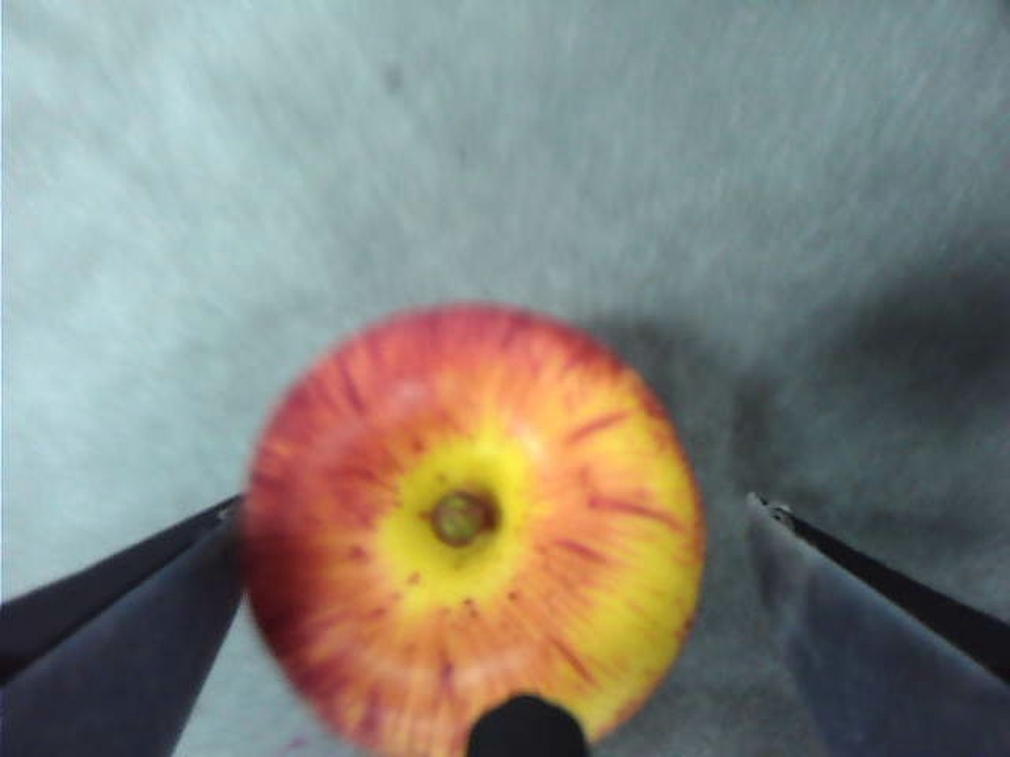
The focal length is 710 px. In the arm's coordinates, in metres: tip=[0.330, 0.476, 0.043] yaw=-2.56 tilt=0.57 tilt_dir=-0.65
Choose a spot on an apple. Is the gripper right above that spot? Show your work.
Apple: at (472, 530)
Spot straight below the gripper: (517, 513)
Offset right in the picture ≈ 0.003 m
Offset up in the picture ≈ -0.002 m
Picture right, in the arm's axes = (cos(yaw), sin(yaw)) = (cos(-2.56), sin(-2.56)) = (-0.836, -0.549)
Picture up, in the arm's axes = (-sin(yaw), cos(yaw)) = (0.549, -0.836)
Move = offset right × picture right + offset up × picture up = 0.003 × (-0.836, -0.549) + (-0.002) × (0.549, -0.836) = (-0.004, 0.000) m
New position = tip + move = (0.330, 0.476) + (-0.004, 0.000) = (0.326, 0.476) m
Distance to move = √((-0.004)² + 0.000²) = 0.004 m
Lined up (within 0.02 m)? 0.004 < 0.02, so yes
